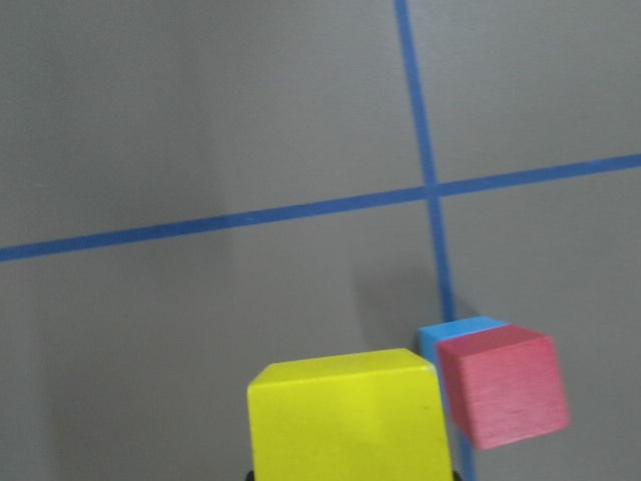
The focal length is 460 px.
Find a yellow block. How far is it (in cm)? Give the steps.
Position in the image: (353, 416)
Edge pixels: (251, 431), (442, 413)
Size in the image = √((442 - 251)² + (431 - 413)²) = 192 px
True size ≈ 5.4 cm
Distance = focal length · true size / size in the image = 460 · 5.4 / 192 = 12.9 cm
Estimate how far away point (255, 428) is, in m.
0.13
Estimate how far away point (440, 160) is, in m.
0.35
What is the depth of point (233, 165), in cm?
34.3
